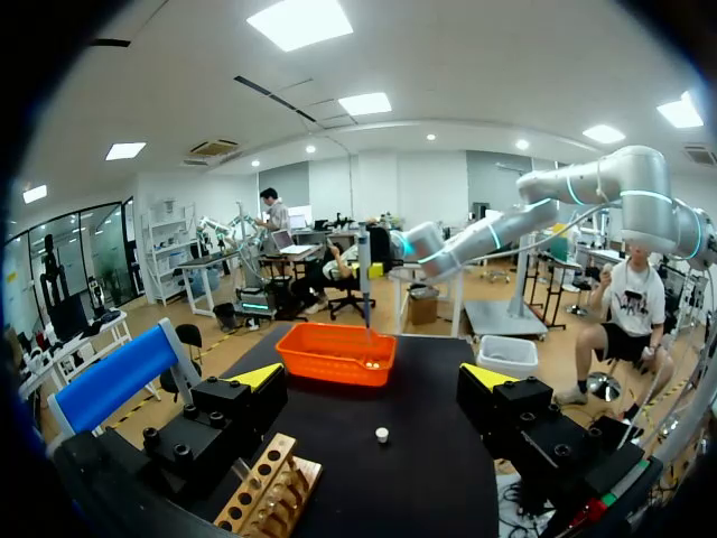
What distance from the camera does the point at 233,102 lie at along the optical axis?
70.61 inches

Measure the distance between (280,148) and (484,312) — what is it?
4313mm

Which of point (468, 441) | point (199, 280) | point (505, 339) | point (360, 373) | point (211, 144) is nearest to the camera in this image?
point (468, 441)

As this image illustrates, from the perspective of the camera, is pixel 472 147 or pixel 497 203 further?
pixel 497 203

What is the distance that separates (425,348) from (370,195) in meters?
4.778

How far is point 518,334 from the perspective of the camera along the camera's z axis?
184.0 cm

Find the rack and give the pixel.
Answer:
(269, 492)

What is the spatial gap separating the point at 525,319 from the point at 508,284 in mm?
1530

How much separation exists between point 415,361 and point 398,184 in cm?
495.8

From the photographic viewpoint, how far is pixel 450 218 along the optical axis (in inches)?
195.06

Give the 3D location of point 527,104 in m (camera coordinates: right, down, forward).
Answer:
(2.030, -2.266, 1.915)

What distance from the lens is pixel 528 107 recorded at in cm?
196.3

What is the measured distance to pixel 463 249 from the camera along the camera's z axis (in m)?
0.647

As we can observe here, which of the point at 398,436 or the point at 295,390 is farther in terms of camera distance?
the point at 295,390

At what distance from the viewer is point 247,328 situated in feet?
7.875

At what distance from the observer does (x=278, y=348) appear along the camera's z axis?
55.7 centimetres

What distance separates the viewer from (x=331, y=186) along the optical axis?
526.6cm

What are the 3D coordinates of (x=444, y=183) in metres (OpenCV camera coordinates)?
(1.643, -2.142, 4.769)
